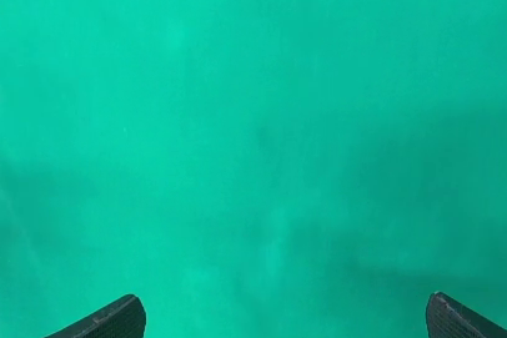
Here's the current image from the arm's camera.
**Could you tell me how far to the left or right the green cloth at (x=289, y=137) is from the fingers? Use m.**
0.001 meters right

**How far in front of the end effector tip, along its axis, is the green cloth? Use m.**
0.092 meters

